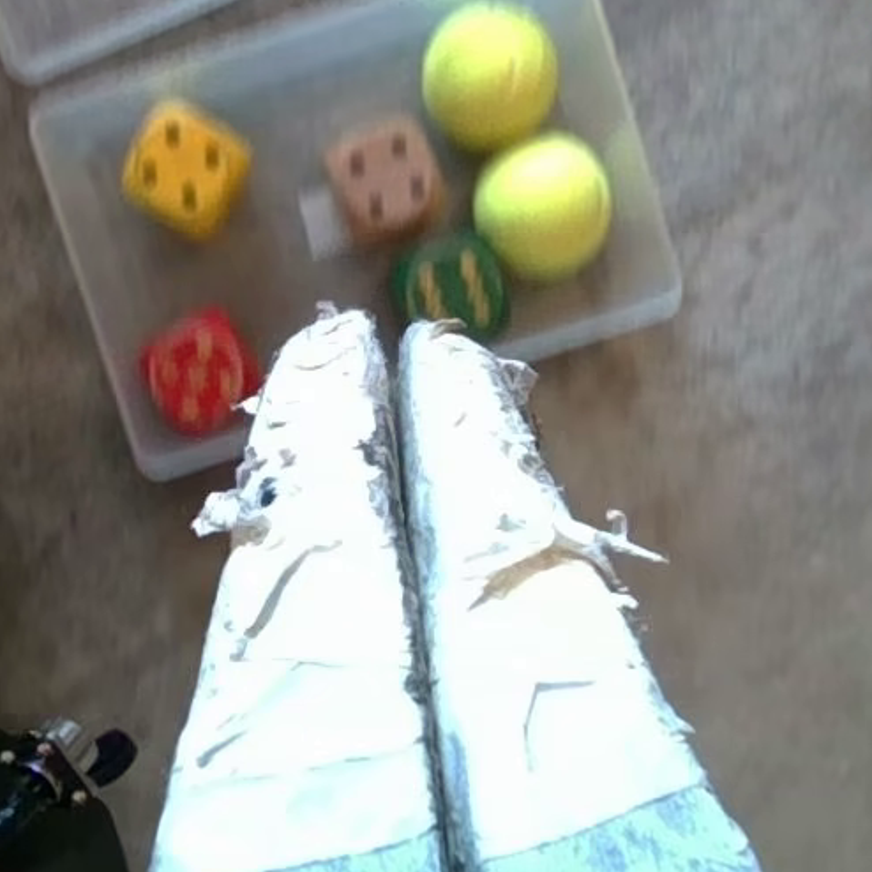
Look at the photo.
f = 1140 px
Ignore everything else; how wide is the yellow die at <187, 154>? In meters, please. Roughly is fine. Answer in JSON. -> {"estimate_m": 0.06}
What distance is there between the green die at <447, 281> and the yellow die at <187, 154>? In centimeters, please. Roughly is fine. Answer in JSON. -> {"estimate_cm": 14}
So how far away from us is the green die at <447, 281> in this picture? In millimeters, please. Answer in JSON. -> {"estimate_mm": 550}
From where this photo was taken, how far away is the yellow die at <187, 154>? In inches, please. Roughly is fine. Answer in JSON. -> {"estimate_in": 21}
